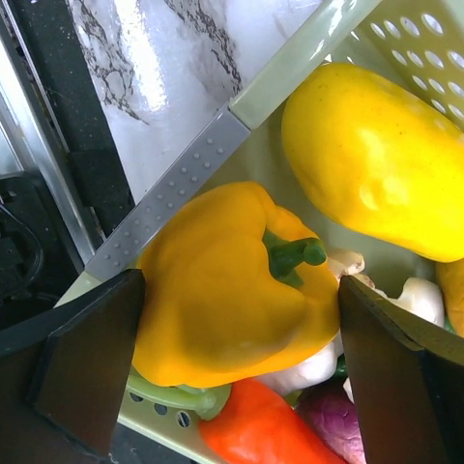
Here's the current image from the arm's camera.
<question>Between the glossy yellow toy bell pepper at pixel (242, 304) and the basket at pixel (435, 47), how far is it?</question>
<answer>109 millimetres</answer>
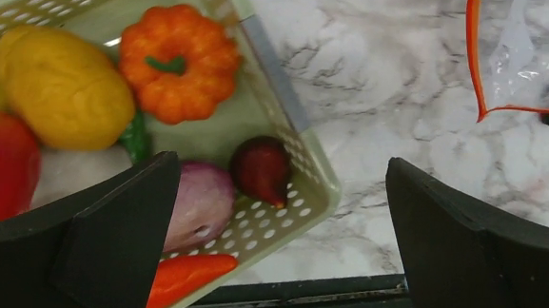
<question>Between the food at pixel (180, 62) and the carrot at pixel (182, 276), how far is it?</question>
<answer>135 millimetres</answer>
